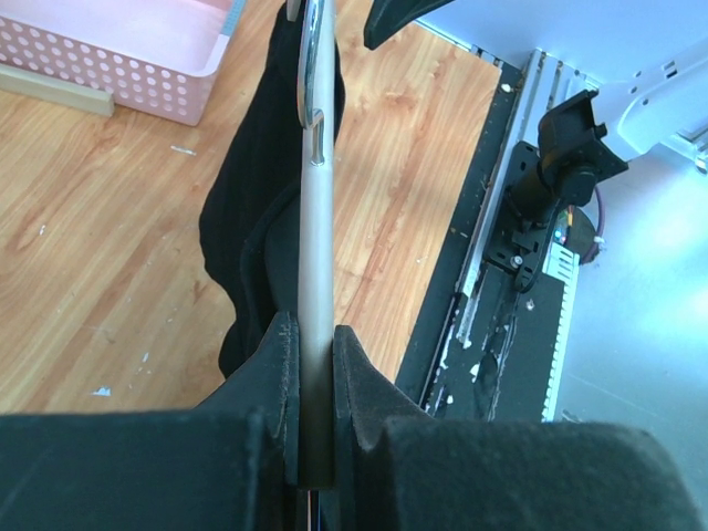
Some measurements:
[request] The spot at (99, 128) vs the spot at (625, 358), which is nearer the lens?
[reply] spot at (99, 128)
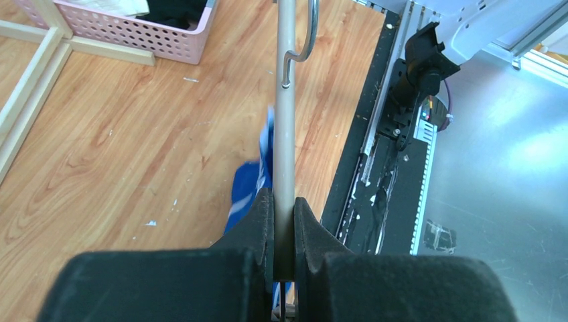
[request] The spot at (510, 194) vs the spot at (282, 111), which is nearer the lens?
[reply] spot at (282, 111)
